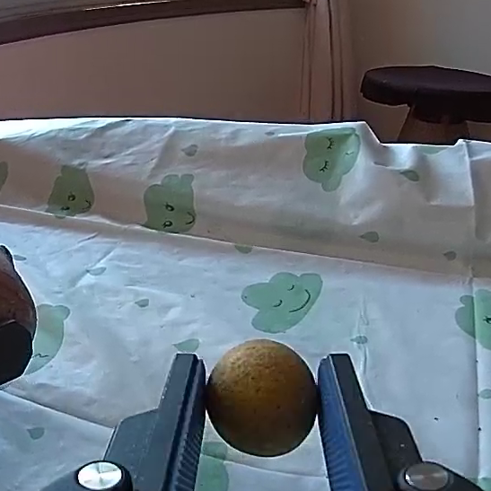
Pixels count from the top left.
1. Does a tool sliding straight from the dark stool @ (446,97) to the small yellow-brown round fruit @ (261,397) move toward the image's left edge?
Yes.
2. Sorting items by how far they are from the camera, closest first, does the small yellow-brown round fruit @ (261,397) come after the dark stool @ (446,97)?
No.
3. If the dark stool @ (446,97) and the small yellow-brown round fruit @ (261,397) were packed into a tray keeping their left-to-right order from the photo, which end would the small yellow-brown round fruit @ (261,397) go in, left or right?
Left.
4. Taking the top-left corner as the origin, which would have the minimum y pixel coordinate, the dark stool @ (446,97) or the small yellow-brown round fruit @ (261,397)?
The dark stool.
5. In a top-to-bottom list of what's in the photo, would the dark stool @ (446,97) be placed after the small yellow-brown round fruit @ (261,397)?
No.
